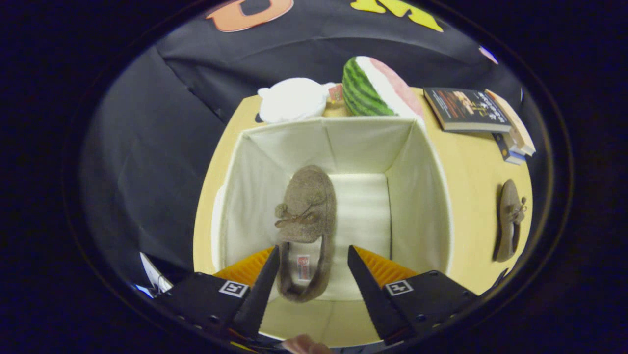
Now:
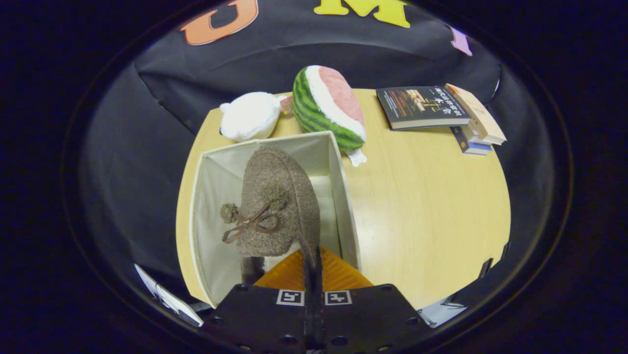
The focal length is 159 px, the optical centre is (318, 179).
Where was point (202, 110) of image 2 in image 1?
[234, 99]
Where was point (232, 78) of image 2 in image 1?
[268, 66]
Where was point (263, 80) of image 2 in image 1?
[302, 70]
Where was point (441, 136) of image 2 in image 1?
[486, 142]
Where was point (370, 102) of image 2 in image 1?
[419, 100]
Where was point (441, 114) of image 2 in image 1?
[488, 119]
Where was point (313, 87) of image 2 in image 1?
[369, 75]
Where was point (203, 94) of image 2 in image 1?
[237, 83]
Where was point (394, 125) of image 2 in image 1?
[446, 125]
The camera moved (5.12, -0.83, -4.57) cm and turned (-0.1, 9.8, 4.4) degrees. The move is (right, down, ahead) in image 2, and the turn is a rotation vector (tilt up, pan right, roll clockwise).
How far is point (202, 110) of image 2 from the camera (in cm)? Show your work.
Match in image 1: (234, 99)
Lens distortion: too large to triangulate
Estimated depth ≈ 54.1 cm
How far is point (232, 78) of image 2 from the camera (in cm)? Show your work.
Match in image 1: (268, 66)
Lens distortion: too large to triangulate
Estimated depth ≈ 43.4 cm
